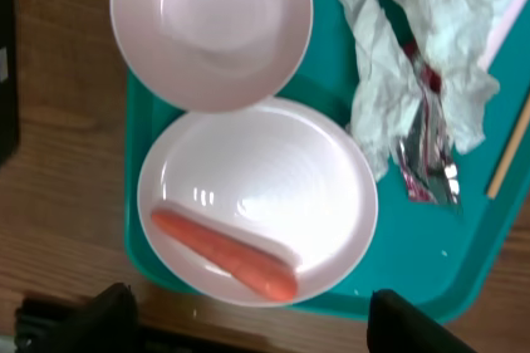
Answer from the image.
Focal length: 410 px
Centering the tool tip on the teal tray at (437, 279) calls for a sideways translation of 162 millimetres right.
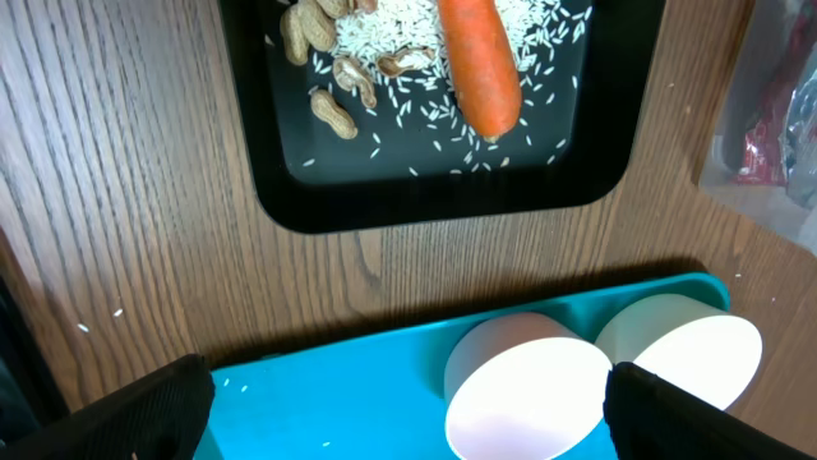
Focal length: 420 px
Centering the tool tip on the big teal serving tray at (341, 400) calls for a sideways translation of 49 millimetres left.
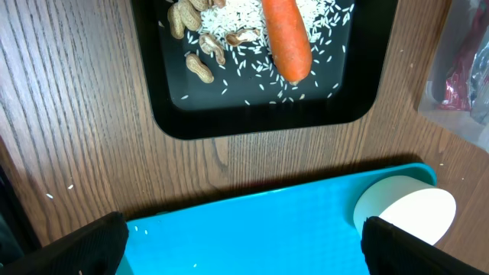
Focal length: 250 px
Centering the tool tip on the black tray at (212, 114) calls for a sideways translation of 30 millimetres left.
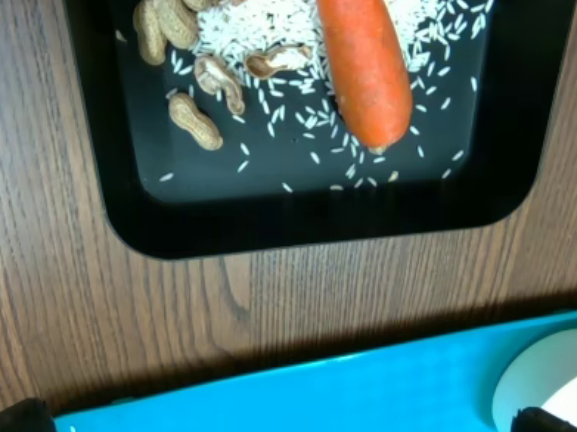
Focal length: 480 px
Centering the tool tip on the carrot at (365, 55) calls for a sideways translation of 32 millimetres right.
